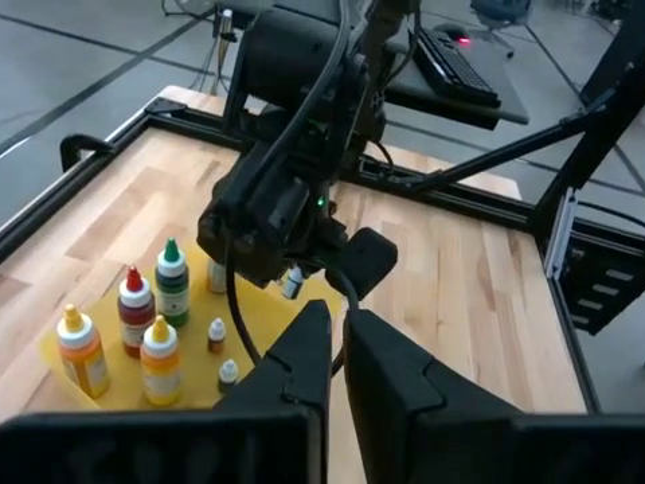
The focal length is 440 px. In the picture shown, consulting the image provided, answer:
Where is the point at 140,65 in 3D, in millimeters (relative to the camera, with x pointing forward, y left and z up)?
(2829, 1210, 1173)

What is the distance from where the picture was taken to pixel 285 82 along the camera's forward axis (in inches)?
10.37

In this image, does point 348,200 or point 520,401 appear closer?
point 520,401

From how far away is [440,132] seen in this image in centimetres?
292.5

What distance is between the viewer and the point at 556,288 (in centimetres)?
69.3

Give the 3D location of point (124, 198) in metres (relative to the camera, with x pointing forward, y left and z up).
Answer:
(0.625, 0.292, 0.064)

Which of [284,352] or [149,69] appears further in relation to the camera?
[149,69]

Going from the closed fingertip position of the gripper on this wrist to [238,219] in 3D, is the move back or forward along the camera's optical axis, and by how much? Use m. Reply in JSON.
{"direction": "forward", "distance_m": 0.150}

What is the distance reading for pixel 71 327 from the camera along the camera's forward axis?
347 millimetres

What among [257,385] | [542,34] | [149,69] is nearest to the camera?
[257,385]

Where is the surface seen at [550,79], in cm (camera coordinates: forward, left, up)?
(417.4, -213.4, 152.1)

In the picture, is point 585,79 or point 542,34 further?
point 542,34

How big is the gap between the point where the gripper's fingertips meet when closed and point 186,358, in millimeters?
399

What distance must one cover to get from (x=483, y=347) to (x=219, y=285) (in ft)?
1.134

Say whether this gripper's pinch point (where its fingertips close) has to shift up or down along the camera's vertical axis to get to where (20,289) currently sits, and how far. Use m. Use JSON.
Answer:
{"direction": "down", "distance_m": 0.034}

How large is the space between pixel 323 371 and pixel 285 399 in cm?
1.1

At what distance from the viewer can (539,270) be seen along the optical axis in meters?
0.716

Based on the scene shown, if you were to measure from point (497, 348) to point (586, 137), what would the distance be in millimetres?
358

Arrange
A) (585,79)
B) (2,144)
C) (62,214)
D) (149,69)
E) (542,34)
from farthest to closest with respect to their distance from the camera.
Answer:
(542,34), (585,79), (149,69), (2,144), (62,214)

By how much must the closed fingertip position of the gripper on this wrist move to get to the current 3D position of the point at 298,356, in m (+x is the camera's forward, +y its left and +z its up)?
(-0.036, 0.009, 0.000)

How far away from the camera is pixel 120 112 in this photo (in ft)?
7.764

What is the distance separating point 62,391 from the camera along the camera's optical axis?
0.404 meters

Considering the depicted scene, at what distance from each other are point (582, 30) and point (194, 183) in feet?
20.213

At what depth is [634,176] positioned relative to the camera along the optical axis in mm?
3113

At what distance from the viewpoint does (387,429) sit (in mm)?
71

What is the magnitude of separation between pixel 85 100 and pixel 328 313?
9.091ft

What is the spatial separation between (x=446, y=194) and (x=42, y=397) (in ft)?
2.246
